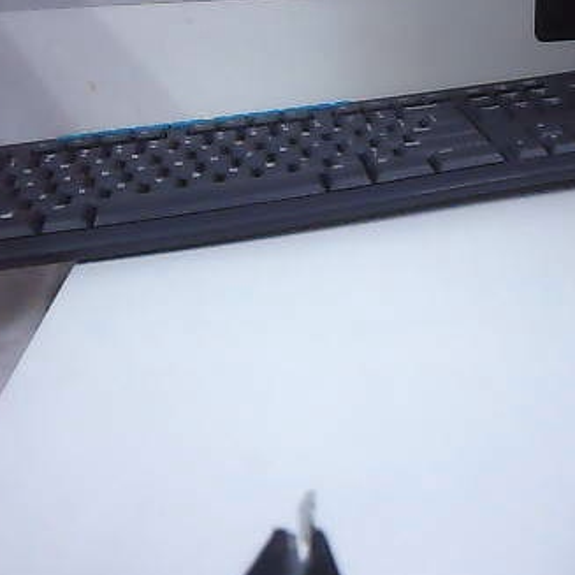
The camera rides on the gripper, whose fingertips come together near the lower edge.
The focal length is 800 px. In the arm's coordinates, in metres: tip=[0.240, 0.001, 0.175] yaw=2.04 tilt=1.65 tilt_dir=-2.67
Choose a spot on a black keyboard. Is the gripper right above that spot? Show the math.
Black keyboard: pixel (350, 157)
Where the gripper would land: below the picture
Error right in the picture ≈ -0.013 m
Error up in the picture ≈ 0.332 m
Picture right, in the arm's axes = (cos(yaw), sin(yaw)) = (cos(2.04), sin(2.04)) = (-0.452, 0.892)
Picture up, in the arm's axes = (-sin(yaw), cos(yaw)) = (-0.892, -0.452)
Move = error right × picture right + error up × picture up = -0.013 × (-0.452, 0.892) + 0.332 × (-0.892, -0.452) = (-0.290, -0.162) m
Target = tip + move = (0.240, 0.001) + (-0.290, -0.162) = (-0.050, -0.161) m
Length of the move = √((-0.290)² + (-0.162)²) = 0.332 m
Lined up (within 0.02 m)? 0.332 ≥ 0.02, so no
